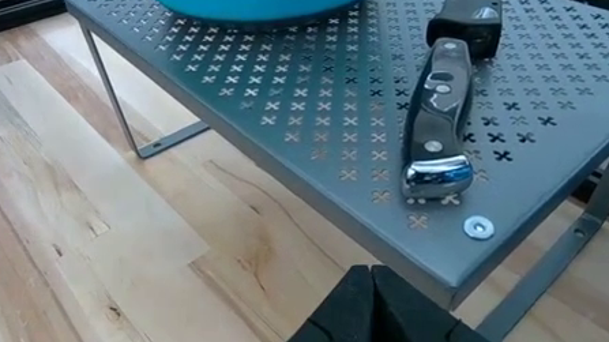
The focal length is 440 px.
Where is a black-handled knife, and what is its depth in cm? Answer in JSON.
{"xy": [439, 171], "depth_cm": 14.1}
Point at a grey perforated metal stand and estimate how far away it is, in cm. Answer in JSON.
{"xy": [147, 153], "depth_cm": 39.0}
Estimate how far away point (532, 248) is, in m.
0.306
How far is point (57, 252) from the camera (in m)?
0.315
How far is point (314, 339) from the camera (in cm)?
6.6
